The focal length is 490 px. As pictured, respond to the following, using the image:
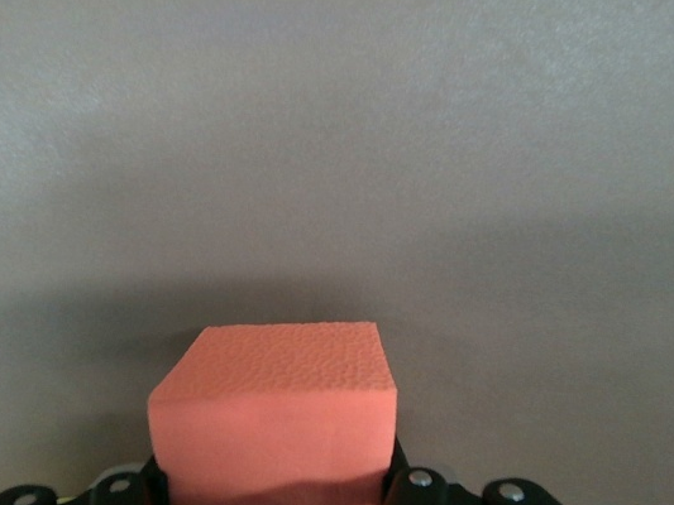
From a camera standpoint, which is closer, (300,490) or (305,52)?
(300,490)

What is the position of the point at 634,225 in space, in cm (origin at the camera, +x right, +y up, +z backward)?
(10.9, 1.0, -18.2)

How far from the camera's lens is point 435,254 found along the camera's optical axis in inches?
7.31

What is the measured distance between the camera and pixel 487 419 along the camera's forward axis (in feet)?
0.637

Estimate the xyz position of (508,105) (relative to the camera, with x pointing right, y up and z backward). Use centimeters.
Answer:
(6.2, 5.3, -17.8)

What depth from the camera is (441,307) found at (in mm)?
188

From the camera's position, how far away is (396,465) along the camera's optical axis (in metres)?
0.123

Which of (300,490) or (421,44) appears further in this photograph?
(421,44)

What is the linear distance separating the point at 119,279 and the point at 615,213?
0.623 feet

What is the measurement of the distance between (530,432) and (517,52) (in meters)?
0.144

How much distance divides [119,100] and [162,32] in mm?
30

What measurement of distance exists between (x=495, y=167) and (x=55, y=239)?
17.2 centimetres

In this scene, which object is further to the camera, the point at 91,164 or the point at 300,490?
the point at 91,164

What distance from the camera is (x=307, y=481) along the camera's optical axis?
0.123 meters

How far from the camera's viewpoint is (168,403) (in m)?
0.117

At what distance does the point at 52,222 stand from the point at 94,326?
0.146 feet

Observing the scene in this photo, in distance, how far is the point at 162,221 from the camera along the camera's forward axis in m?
0.187

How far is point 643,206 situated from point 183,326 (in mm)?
179

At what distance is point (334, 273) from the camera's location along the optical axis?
188 mm

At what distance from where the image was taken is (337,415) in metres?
0.120

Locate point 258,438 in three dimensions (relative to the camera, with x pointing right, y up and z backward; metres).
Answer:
(-0.019, -0.046, -0.120)
